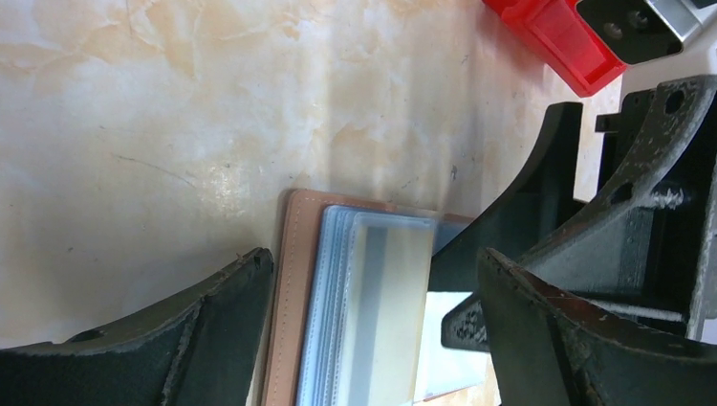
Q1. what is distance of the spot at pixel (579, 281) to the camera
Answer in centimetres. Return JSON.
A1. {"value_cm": 14.3}

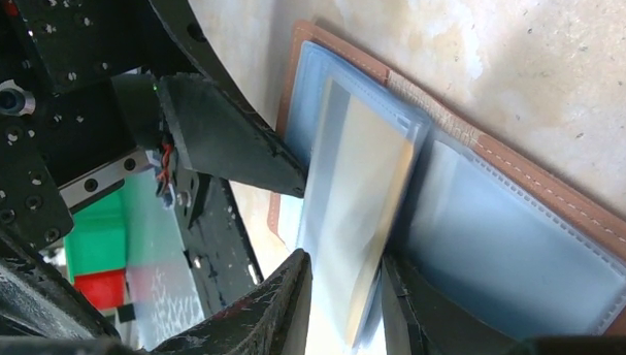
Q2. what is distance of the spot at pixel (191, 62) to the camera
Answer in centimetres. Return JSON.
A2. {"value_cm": 18.6}

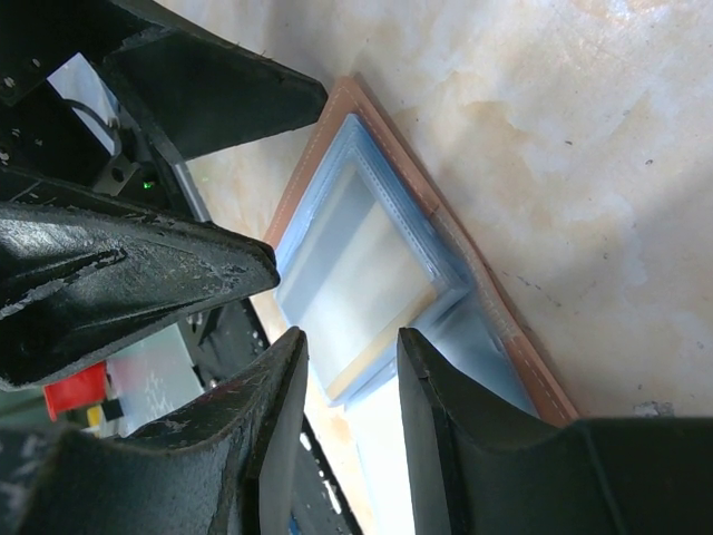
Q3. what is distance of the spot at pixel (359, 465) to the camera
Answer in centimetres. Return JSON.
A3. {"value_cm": 21.7}

